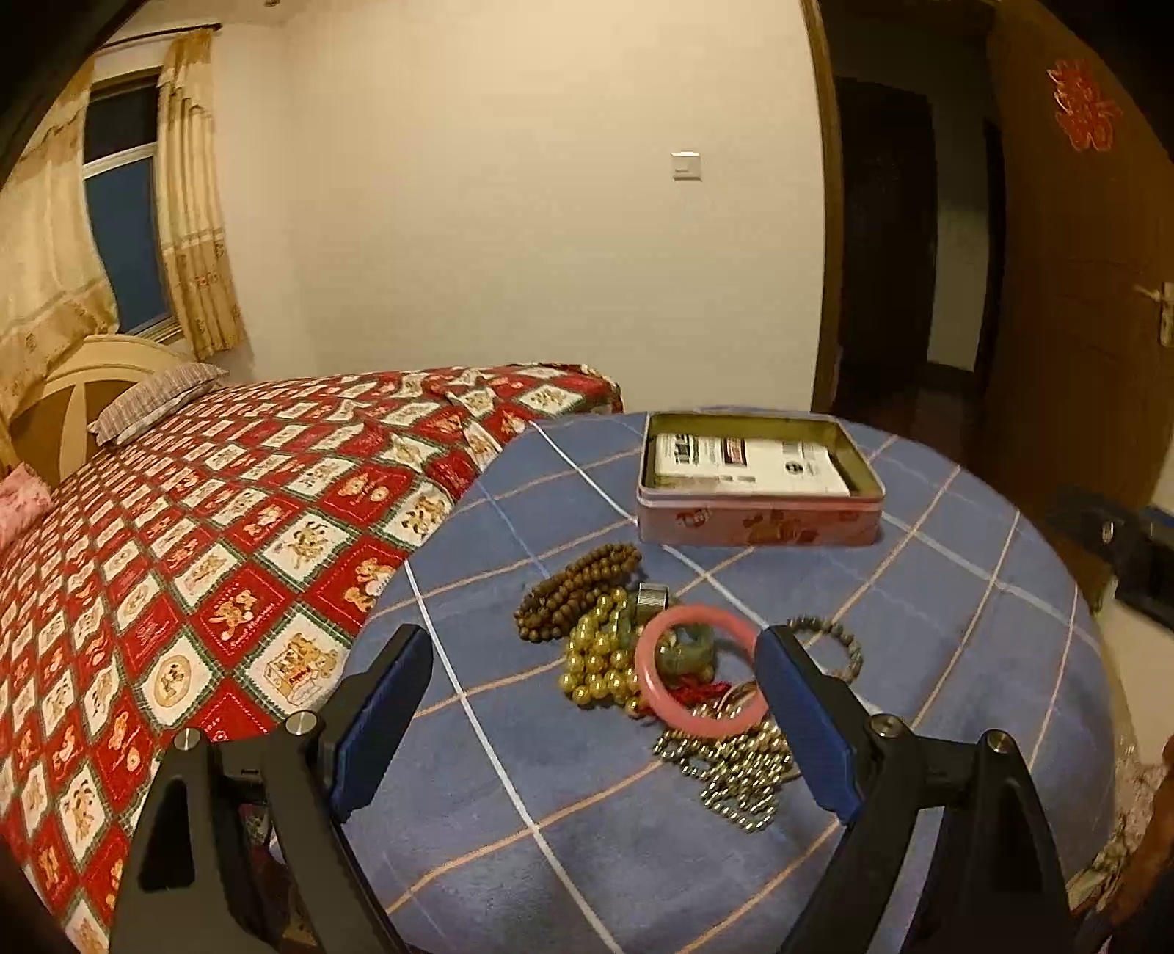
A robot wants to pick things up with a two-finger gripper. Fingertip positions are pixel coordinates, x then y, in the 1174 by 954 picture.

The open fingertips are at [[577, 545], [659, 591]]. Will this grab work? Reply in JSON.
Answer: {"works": true}

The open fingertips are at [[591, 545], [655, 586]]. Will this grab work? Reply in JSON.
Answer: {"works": true}

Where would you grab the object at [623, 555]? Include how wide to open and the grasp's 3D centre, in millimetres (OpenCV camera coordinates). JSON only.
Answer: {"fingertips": [[573, 550], [655, 591]], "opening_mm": 71, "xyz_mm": [14, 44, 312]}

